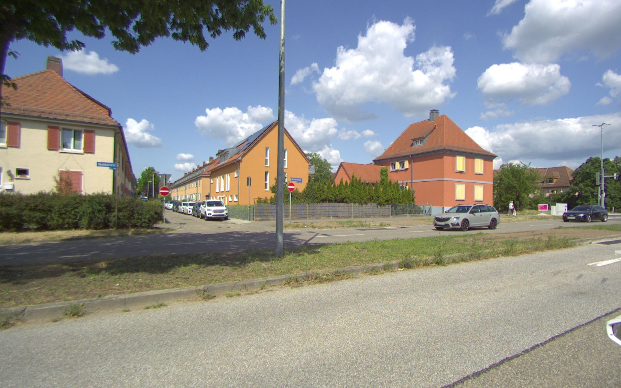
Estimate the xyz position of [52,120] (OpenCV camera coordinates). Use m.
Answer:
(-16.49, -4.60, 20.16)

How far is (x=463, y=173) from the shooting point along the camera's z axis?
32.8 meters

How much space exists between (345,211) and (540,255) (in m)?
19.3

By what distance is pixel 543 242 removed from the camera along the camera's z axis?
32.7ft

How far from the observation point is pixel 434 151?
3199 centimetres

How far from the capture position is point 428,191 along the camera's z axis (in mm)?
32576

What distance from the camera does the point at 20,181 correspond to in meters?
19.4

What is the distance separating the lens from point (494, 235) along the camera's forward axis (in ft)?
38.4

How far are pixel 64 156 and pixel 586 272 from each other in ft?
85.2

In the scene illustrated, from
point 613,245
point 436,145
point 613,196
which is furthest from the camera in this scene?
point 613,196

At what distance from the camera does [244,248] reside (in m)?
8.84

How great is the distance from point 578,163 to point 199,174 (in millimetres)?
86454

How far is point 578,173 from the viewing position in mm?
72156

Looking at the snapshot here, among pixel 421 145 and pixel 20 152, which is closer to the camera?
pixel 20 152

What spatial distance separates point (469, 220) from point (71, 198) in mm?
20065

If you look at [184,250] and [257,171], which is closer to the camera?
[184,250]

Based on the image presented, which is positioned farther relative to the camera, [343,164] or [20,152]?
[343,164]

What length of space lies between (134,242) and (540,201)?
84405mm

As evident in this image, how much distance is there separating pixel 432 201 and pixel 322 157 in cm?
3222

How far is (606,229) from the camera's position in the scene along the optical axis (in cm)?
1410

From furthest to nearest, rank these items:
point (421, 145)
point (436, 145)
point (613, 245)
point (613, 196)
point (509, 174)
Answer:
point (613, 196), point (509, 174), point (421, 145), point (436, 145), point (613, 245)

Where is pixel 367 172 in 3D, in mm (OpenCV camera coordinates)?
(6170, -2590, 36086)

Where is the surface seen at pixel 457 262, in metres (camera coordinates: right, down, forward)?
(3.30, 1.45, 7.26)
